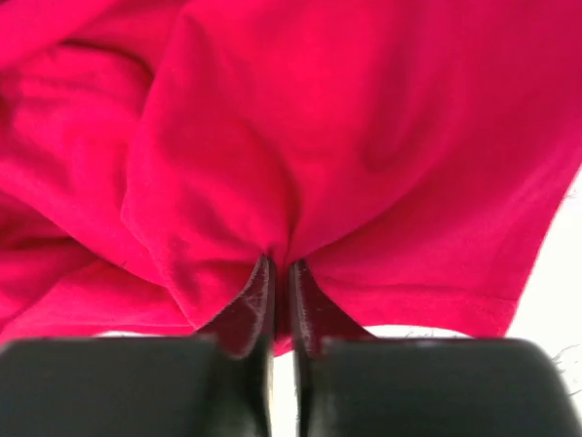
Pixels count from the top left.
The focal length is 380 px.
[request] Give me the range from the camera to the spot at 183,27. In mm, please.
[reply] 129 millimeters.
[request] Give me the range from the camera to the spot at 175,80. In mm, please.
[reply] 132 millimeters.
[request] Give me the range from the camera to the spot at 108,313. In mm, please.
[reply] 164 millimeters.
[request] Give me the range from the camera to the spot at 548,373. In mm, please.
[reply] 32 millimeters.
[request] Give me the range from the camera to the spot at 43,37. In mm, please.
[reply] 137 millimeters.
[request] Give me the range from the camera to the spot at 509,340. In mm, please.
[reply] 34 millimeters.
